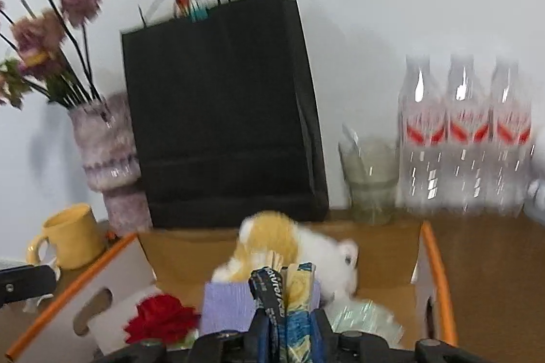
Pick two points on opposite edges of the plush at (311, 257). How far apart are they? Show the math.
Real size ≈ 11.2 cm
Edges: (236, 245), (355, 265)
Apparent size = √((355 − 236)² + (265 − 245)²) = 121 px
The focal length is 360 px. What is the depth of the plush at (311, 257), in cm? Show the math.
Distance = focal length × real size ÷ apparent size = 360 × 11.2 ÷ 121 = 33.3 cm
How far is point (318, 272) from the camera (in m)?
0.32
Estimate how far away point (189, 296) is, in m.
0.40
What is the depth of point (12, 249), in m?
0.92
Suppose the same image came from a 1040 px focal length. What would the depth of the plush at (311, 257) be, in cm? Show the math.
Distance = focal length × real size ÷ apparent size = 1040 × 11.2 ÷ 121 = 96.3 cm
